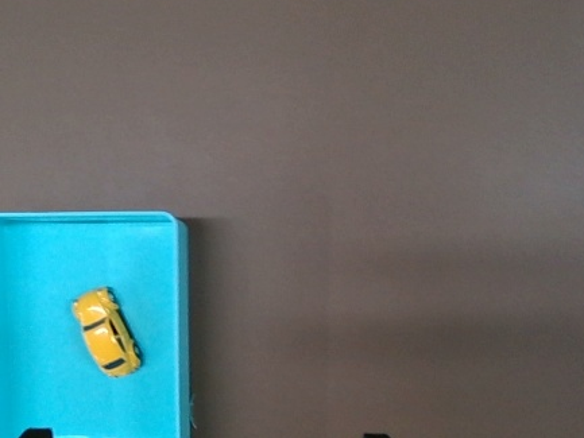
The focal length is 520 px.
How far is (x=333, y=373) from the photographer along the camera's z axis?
0.596 m

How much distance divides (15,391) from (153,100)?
0.385 m

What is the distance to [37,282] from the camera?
591 mm

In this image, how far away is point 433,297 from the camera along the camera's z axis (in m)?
0.598

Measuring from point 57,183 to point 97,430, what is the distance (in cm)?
30.0

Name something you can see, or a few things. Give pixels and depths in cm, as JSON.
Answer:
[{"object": "car", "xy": [104, 332], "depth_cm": 55.8}]

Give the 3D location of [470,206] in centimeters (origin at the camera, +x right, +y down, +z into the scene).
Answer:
(19.4, -1.2, 59.8)

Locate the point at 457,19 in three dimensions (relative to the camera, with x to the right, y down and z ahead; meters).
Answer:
(0.175, -0.212, 0.598)

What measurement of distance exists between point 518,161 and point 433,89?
12.1 centimetres

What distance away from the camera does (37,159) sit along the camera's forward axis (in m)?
0.592

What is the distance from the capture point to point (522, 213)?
1.965 feet

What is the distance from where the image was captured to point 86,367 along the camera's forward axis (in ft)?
1.946

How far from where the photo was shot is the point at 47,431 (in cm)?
14.0

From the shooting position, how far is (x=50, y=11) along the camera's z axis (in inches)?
23.33

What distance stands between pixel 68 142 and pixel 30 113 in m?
0.056
